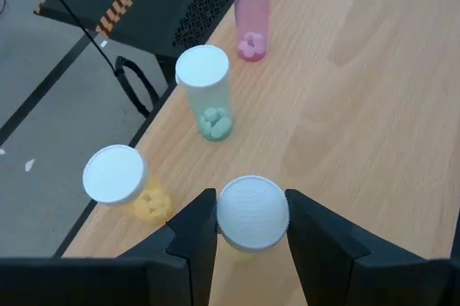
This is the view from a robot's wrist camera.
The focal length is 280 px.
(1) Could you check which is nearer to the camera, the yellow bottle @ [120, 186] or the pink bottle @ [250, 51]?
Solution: yellow bottle
